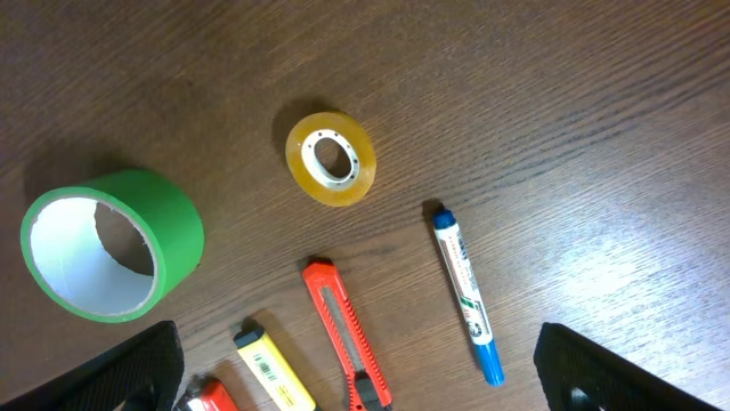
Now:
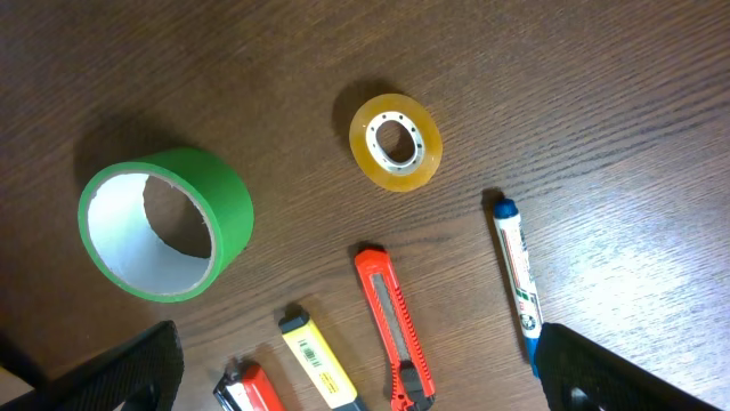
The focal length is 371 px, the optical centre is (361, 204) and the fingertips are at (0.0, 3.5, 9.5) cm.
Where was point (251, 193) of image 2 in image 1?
[199, 211]
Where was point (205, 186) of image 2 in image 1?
[146, 208]
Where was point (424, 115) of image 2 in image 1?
[357, 132]
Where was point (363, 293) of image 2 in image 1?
[314, 306]
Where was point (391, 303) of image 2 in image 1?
[341, 314]
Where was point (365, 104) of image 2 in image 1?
[298, 123]
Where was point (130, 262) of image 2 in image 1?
[78, 283]
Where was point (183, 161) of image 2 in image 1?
[124, 185]
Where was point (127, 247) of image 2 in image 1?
[75, 268]
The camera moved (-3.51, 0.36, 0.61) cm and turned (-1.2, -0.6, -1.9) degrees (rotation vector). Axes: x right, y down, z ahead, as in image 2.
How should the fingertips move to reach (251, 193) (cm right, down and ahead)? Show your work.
Same point in image 1: (199, 211)
Lens distortion: small
Corrected for the turn = (199, 211) rotated by (1.2, 0.6, 1.9) degrees = (204, 198)
Disparity in x = 204 - 251 = -47 px
Pixels from centre = 204 - 361 = -157 px
Depth = (focal length * move right - pixels from centre * move ahead) / disparity = (371 * (-3.51) - (-157) * 0.61) / (-47) = (-1302.21 - (-95.77)) / (-47) = -1206.44 / (-47) = 25.7 cm
Right of the camera = (x - centre x) * depth / focal length = (251 - 361) * 25.7 / 371 = -7.6 cm
Down from the camera = (y - centre y) * depth / focal length = (193 - 204) * 25.7 / 371 = -0.8 cm
From the fingertips = (right, down, depth) - fingertips = (-7.6, -0.8, 25.7) - (0.0, 3.5, 9.5) = (-7.6, -4.3, 16.2) cm
Between the fingers? no
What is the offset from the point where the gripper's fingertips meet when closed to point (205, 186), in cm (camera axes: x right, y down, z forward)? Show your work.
Same point in image 1: (146, 208)
Lens distortion: small
Corrected for the turn = (146, 208) rotated by (1.2, 0.6, 1.9) degrees = (151, 193)
Disparity in x = 151 - 205 = -54 px
Pixels from centre = 151 - 361 = -210 px
Depth = (focal length * move right - pixels from centre * move ahead) / disparity = (371 * (-3.51) - (-210) * 0.61) / (-54) = (-1302.21 - (-128.1)) / (-54) = -1174.11 / (-54) = 21.7 cm
Right of the camera = (x - centre x) * depth / focal length = (205 - 361) * 21.7 / 371 = -9.1 cm
Down from the camera = (y - centre y) * depth / focal length = (186 - 204) * 21.7 / 371 = -1.1 cm
From the fingertips = (right, down, depth) - fingertips = (-9.1, -1.1, 21.7) - (0.0, 3.5, 9.5) = (-9.1, -4.6, 12.2) cm
Between the fingers? no
